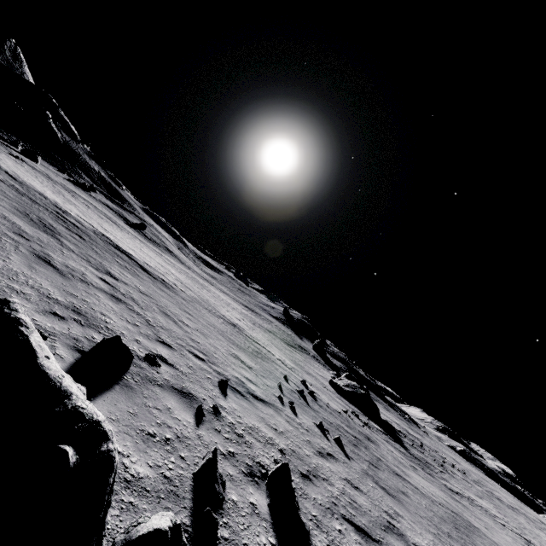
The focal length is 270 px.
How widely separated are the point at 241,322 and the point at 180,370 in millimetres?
19328

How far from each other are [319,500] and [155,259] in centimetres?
2274

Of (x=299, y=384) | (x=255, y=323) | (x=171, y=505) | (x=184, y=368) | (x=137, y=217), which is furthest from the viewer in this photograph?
(x=137, y=217)

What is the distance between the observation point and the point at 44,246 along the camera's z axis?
7.86 m

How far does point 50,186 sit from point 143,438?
82.9 feet

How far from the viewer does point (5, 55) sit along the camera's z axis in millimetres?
59656

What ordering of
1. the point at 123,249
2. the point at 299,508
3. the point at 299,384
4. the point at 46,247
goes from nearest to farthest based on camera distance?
the point at 299,508, the point at 46,247, the point at 299,384, the point at 123,249

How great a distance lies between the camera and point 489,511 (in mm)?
20031

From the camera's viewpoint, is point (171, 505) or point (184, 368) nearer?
point (171, 505)

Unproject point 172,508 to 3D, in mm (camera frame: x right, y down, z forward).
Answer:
(-1081, 2534, 2943)

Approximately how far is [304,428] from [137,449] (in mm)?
6661

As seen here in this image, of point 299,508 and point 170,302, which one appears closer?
point 299,508

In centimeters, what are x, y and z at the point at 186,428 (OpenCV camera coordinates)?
(-141, 253, 443)

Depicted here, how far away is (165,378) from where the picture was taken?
18.1ft

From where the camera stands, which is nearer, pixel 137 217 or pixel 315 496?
pixel 315 496

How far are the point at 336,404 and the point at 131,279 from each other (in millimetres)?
15760

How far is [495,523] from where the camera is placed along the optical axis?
1747 cm

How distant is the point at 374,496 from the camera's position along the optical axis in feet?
24.3

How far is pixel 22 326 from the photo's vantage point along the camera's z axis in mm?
1684

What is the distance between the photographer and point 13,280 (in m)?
4.97

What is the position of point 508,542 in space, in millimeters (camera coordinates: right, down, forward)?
(12584, 14412, 14617)

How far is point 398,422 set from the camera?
4319cm

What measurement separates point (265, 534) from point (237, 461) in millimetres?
1178
